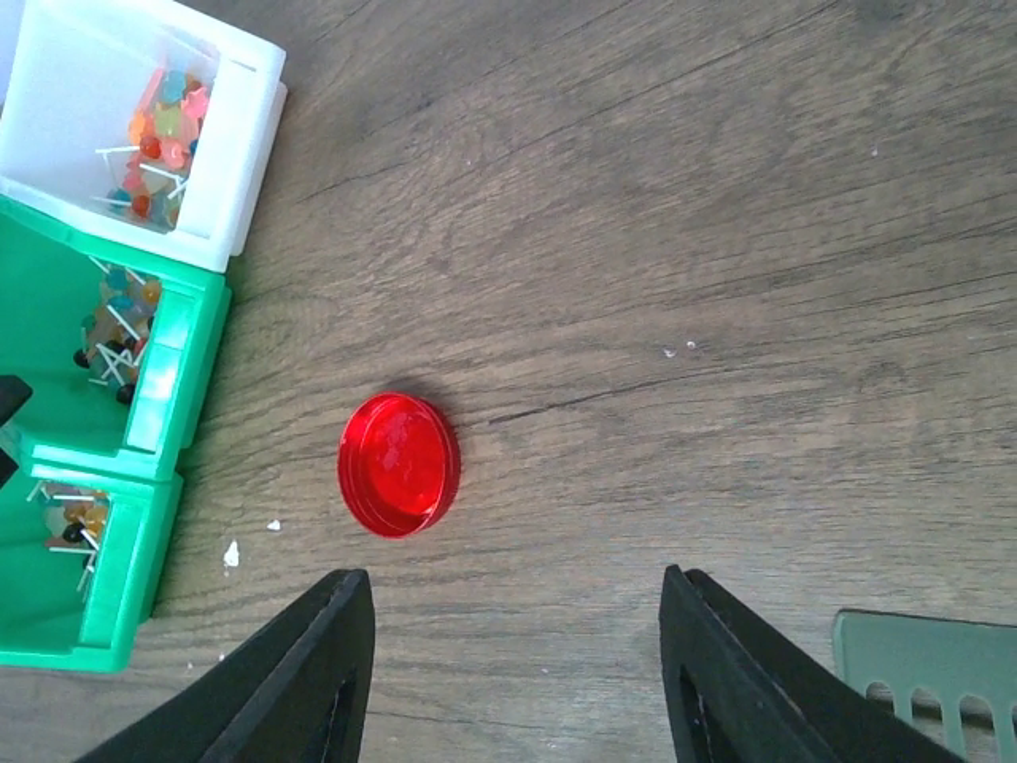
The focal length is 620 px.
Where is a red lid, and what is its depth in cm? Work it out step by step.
Pixel: (398, 445)
Edges: (398, 393), (398, 536)
Size in pixels = 536 - 393 = 143 px
Physical size ~ 6.4 cm
Distance from the camera = focal length * physical size / size in pixels = 620 * 6.4 / 143 = 27.7 cm
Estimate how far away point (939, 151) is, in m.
0.184
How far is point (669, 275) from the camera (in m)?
0.226
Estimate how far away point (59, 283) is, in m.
0.409
